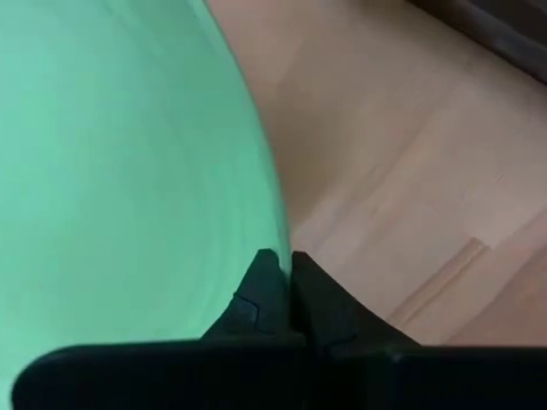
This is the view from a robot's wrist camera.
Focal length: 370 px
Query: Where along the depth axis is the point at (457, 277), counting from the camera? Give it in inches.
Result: Somewhere near 7.6 inches.
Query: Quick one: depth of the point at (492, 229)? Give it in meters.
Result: 0.180 meters or so.
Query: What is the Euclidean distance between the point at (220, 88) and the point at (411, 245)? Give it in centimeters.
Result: Approximately 13.7 centimeters.
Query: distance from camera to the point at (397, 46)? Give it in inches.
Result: 6.4 inches from the camera.
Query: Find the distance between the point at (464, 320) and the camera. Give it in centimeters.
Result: I'd say 20.1 centimeters.
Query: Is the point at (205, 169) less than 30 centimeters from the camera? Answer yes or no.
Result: Yes.
